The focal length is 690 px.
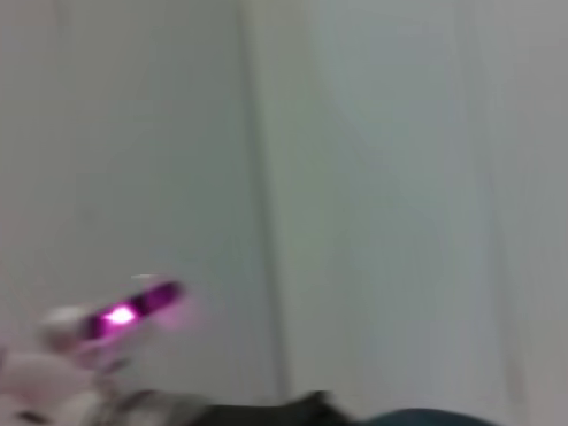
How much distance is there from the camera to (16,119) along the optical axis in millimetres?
1427

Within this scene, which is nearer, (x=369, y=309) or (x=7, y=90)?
(x=369, y=309)

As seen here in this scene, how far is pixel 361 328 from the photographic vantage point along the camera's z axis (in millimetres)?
1095

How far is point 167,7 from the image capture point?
150.6 cm

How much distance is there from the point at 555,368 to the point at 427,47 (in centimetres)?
39.3

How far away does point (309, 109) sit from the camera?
4.022ft

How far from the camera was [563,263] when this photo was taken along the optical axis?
648mm

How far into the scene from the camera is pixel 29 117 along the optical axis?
143.3 cm

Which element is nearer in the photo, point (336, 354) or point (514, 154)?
point (514, 154)

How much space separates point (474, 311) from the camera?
79.4 cm

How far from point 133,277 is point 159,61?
460 mm

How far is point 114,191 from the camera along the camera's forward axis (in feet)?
4.80

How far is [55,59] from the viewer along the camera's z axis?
1451 mm

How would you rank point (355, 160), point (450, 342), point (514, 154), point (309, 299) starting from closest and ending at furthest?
point (514, 154) → point (450, 342) → point (355, 160) → point (309, 299)

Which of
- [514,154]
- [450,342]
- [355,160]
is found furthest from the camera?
[355,160]

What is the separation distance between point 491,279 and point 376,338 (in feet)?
1.06

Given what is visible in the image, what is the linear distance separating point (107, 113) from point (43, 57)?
163mm

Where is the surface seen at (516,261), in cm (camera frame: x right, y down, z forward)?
(24.0, 5.0, 71.2)

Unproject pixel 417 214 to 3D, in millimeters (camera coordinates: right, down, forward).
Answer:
(172, 1, 891)

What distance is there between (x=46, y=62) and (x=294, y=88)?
52.8cm

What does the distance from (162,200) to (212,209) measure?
0.11 metres

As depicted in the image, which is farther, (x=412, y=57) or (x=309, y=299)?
(x=309, y=299)

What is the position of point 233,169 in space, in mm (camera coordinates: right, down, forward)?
(-109, -95, 1518)
